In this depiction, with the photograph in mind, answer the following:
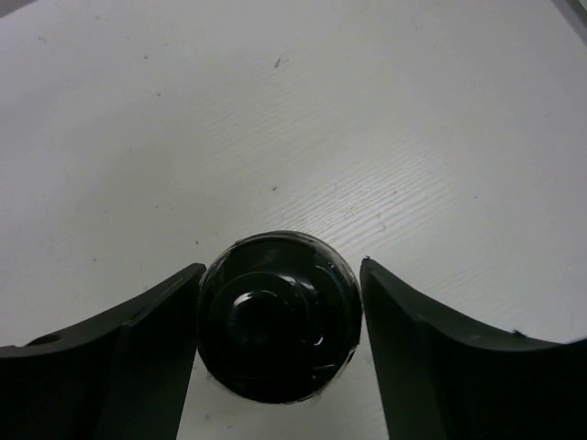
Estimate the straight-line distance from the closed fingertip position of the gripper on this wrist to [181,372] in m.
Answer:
0.06

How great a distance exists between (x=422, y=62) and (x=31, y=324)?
0.31 meters

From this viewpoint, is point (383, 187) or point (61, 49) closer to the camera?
point (383, 187)

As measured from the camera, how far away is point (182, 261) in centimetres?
23.2

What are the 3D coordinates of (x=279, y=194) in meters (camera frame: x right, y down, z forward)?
(-0.010, -0.018, 0.235)

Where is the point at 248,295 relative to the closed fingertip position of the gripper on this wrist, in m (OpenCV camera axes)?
(-0.008, 0.001, -0.046)

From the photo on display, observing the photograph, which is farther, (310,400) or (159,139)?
(159,139)

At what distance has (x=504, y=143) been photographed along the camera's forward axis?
0.23 m

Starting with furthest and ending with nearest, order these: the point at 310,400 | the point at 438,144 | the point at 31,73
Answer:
the point at 31,73
the point at 438,144
the point at 310,400

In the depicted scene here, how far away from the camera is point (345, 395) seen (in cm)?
21.3

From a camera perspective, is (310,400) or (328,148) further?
(328,148)

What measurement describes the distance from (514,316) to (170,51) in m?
0.29

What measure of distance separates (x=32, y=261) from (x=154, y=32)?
0.596 feet

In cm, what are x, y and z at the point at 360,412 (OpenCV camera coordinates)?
(3.9, 11.1, 21.1)

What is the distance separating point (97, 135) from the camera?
0.25 m

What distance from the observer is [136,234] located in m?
0.24

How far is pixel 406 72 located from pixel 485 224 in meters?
0.11

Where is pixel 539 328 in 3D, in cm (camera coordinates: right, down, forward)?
(14.6, 6.3, 21.2)

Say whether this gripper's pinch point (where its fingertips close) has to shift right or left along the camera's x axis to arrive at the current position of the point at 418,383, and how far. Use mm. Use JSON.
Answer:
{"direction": "right", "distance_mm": 32}

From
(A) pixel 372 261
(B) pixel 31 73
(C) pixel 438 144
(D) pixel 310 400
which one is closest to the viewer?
(A) pixel 372 261

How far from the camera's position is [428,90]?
0.790 ft

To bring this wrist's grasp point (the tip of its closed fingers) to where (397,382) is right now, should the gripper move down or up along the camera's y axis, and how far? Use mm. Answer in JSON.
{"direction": "down", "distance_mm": 23}

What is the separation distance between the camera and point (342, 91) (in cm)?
24.5

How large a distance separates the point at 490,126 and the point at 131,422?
0.820ft

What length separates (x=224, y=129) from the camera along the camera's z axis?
0.24 metres

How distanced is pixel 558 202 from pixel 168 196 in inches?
9.84

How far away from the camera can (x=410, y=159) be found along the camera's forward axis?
0.767 ft
